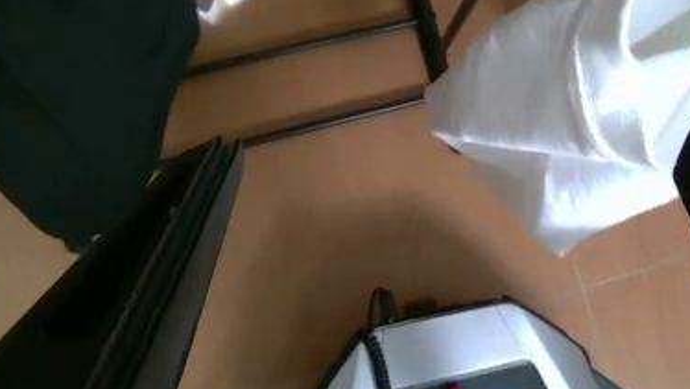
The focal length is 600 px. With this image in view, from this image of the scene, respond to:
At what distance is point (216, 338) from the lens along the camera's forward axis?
1.136 metres

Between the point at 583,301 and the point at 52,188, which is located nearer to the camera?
the point at 52,188

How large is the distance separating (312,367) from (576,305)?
1.789ft

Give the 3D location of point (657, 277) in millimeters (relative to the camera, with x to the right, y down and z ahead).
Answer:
(668, 178, 1205)

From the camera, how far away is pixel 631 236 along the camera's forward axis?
1.215m

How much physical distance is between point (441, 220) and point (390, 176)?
136mm

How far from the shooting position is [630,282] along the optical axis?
1201 millimetres

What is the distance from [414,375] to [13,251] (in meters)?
0.745

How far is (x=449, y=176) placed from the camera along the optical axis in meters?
1.203

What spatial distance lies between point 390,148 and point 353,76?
16.5 centimetres

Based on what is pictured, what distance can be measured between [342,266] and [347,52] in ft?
1.419

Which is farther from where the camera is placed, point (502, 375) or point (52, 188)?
point (502, 375)

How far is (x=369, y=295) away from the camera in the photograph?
1.154m

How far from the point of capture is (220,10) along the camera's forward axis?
48.30 inches

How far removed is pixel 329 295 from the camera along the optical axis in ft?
3.788

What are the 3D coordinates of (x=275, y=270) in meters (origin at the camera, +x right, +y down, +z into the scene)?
(-0.125, 0.143, 1.162)

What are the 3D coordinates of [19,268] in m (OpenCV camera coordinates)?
(-0.571, 0.130, 1.131)

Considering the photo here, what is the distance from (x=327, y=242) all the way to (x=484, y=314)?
1.174ft

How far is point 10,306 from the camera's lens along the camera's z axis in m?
1.125

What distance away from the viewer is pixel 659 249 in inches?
47.72
